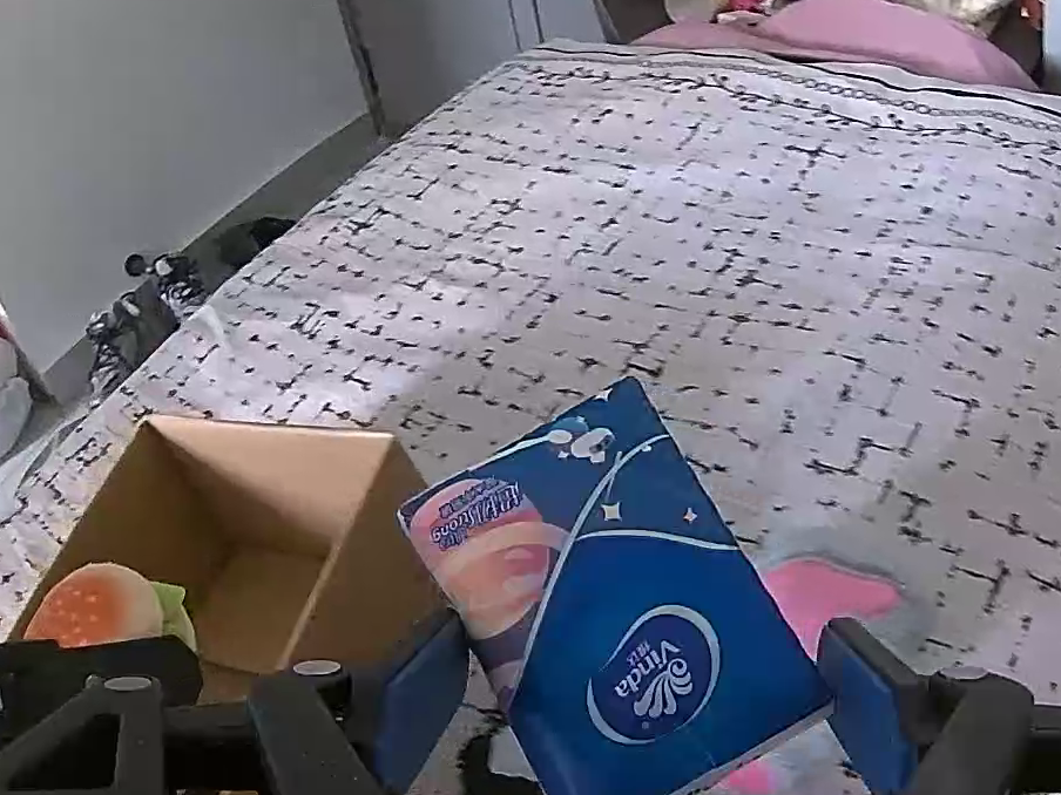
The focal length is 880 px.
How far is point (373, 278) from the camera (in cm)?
58.2
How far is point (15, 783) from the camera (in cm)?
6.1
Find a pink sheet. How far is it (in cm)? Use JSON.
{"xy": [842, 22], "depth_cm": 76.6}
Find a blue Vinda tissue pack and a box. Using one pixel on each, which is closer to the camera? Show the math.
Blue Vinda tissue pack: pixel (640, 658), depth: about 12.6 cm
Box: pixel (288, 552), depth: about 41.1 cm
Depths: 12.6 < 41.1
Closer to the camera: blue Vinda tissue pack
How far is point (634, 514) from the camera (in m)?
0.136
